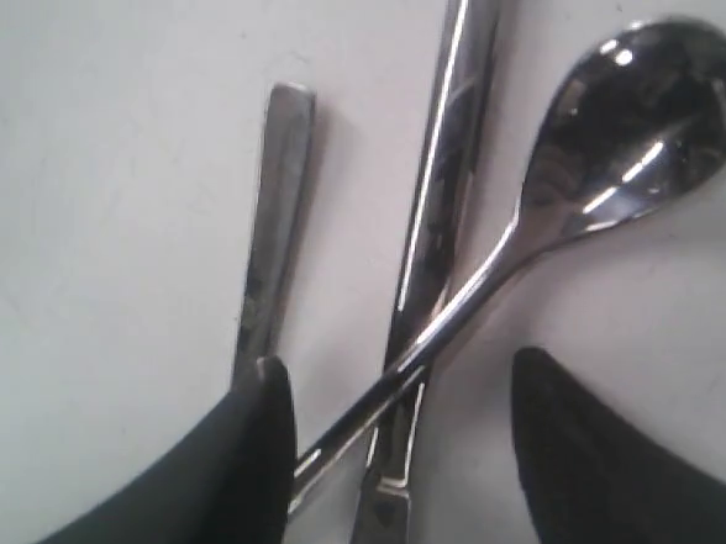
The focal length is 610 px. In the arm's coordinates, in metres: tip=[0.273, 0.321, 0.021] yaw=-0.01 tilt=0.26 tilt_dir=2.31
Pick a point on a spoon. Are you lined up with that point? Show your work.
Spoon: pixel (642, 100)
Going straight down, the gripper lands at: (398, 413)
Error right in the image ~ 0.043 m
Error up in the image ~ 0.064 m
Image right, in the arm's axes = (cos(yaw), sin(yaw)) = (cos(-0.01), sin(-0.01)) = (1.000, -0.010)
Image up, in the arm's axes = (-sin(yaw), cos(yaw)) = (0.010, 1.000)
Move = error right * image right + error up * image up = 0.043 * (1.000, -0.010) + 0.064 * (0.010, 1.000) = (0.044, 0.064) m
Target = tip + move = (0.273, 0.321) + (0.044, 0.064) = (0.317, 0.385) m
Distance to move = sqrt(0.044**2 + 0.064**2) = 0.078 m
Lined up (within 0.02 m)? 0.078 >= 0.02, so no
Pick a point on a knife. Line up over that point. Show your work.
Knife: pixel (432, 236)
Going straight down, the gripper lands at: (398, 413)
Error right in the image ~ 0.006 m
Error up in the image ~ 0.038 m
Image right, in the arm's axes = (cos(yaw), sin(yaw)) = (cos(-0.01), sin(-0.01)) = (1.000, -0.010)
Image up, in the arm's axes = (-sin(yaw), cos(yaw)) = (0.010, 1.000)
Move = error right * image right + error up * image up = 0.006 * (1.000, -0.010) + 0.038 * (0.010, 1.000) = (0.006, 0.038) m
Target = tip + move = (0.273, 0.321) + (0.006, 0.038) = (0.279, 0.359) m
Distance to move = sqrt(0.006**2 + 0.038**2) = 0.038 m
Lined up already (within 0.02 m)? 0.038 >= 0.02, so no
